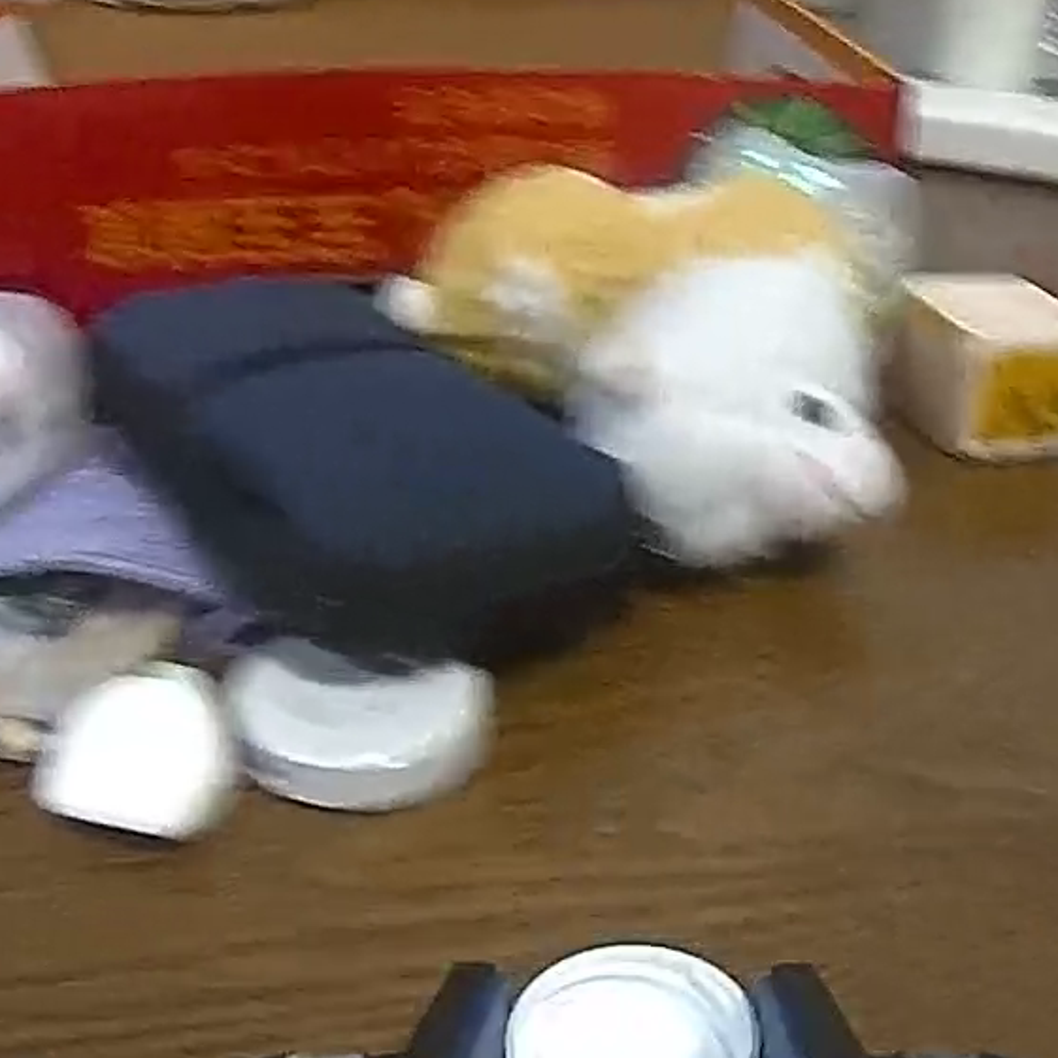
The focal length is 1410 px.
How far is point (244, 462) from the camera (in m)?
0.231
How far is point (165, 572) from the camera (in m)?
0.236
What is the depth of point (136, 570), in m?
0.234
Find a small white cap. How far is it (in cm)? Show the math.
Location: (330, 730)
Edge pixels: (231, 711), (483, 751)
Apparent span = √((483 − 231)² + (751 − 711)²) = 255 px
Physical span ≈ 4.1 cm
Depth = focal length × physical span ÷ apparent span = 1410 × 4.1 ÷ 255 = 22.7 cm
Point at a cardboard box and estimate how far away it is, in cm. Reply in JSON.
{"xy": [80, 151], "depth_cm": 35.8}
